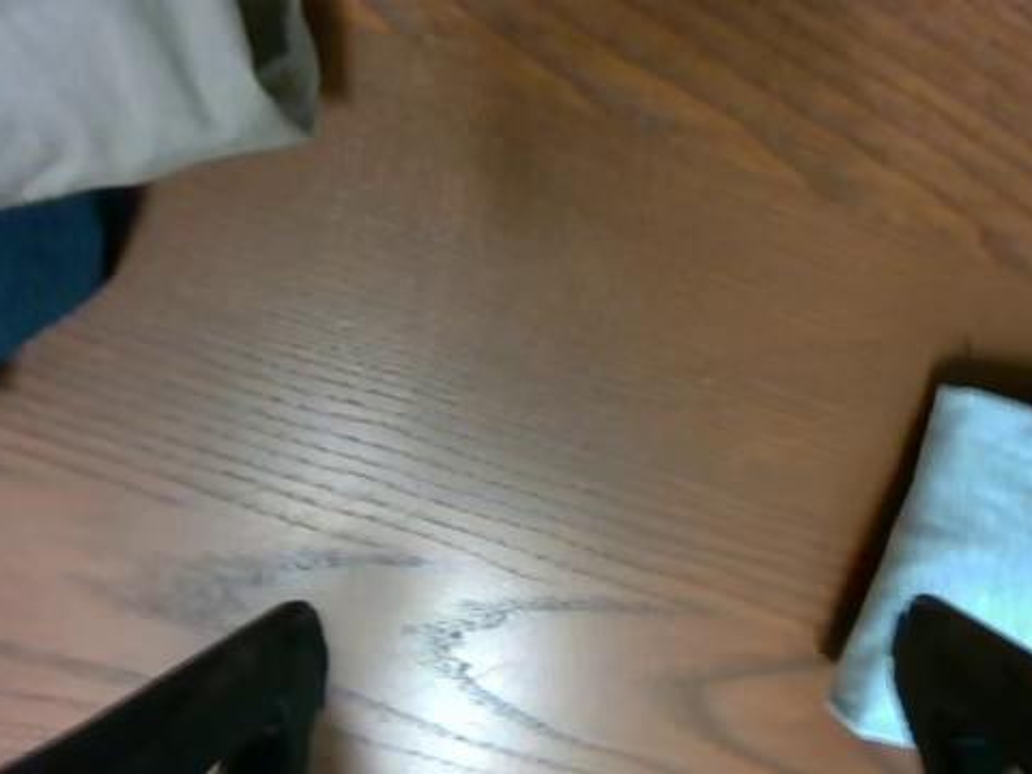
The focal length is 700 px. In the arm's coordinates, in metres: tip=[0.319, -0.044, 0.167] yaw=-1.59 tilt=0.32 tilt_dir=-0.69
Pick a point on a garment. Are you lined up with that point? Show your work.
Garment: at (16, 261)
Going straight down, the gripper lands at: (515, 383)
Gap right in the image ≈ -0.145 m
Gap up in the image ≈ 0.047 m
Image right, in the arm's axes = (cos(yaw), sin(yaw)) = (cos(-1.59), sin(-1.59)) = (-0.019, -1.000)
Image up, in the arm's axes = (-sin(yaw), cos(yaw)) = (1.000, -0.019)
Move = gap right × image right + gap up × image up = -0.145 × (-0.019, -1.000) + 0.047 × (1.000, -0.019) = (0.050, 0.144) m
Target = tip + move = (0.319, -0.044) + (0.050, 0.144) = (0.369, 0.100) m
Length of the move = √(0.050² + 0.144²) = 0.152 m
Lined up (within 0.02 m)? 0.152 ≥ 0.02, so no
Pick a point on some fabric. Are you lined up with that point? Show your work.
Fabric: at (87, 95)
Going straight down, the gripper lands at: (515, 383)
Gap right in the image ≈ -0.105 m
Gap up in the image ≈ 0.087 m
Image right, in the arm's axes = (cos(yaw), sin(yaw)) = (cos(-1.59), sin(-1.59)) = (-0.019, -1.000)
Image up, in the arm's axes = (-sin(yaw), cos(yaw)) = (1.000, -0.019)
Move = gap right × image right + gap up × image up = -0.105 × (-0.019, -1.000) + 0.087 × (1.000, -0.019) = (0.089, 0.103) m
Target = tip + move = (0.319, -0.044) + (0.089, 0.103) = (0.408, 0.059) m
Length of the move = √(0.089² + 0.103²) = 0.136 m
Lined up (within 0.02 m)? 0.136 ≥ 0.02, so no
